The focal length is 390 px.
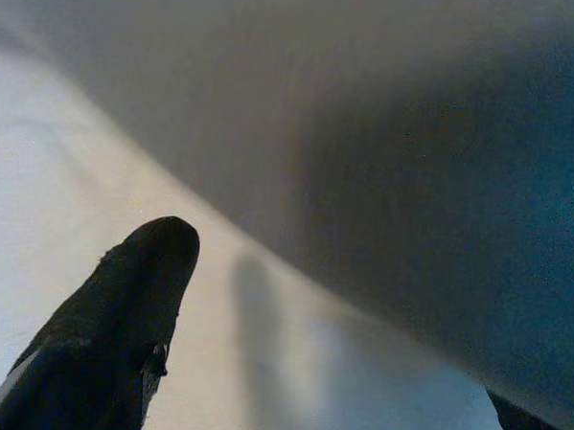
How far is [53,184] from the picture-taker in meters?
0.200

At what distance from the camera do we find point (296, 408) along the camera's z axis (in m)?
0.147

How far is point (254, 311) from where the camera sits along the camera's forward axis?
0.154m

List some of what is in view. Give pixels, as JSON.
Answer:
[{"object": "pillow", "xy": [403, 169]}]

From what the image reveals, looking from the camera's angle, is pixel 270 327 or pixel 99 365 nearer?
pixel 99 365

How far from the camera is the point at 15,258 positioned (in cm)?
19.6

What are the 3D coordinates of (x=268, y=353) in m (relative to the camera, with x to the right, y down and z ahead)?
(-0.007, 0.053, 0.150)

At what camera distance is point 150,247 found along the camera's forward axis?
0.083 metres

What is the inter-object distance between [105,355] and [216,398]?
0.101 m

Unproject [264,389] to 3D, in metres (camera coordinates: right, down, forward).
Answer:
(-0.009, 0.066, 0.149)

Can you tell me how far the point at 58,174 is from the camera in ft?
0.658

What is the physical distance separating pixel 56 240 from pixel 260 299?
0.361 feet

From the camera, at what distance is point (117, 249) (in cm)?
8.4

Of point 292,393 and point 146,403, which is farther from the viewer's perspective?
point 292,393

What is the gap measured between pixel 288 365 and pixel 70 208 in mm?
130

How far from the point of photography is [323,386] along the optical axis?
148 millimetres
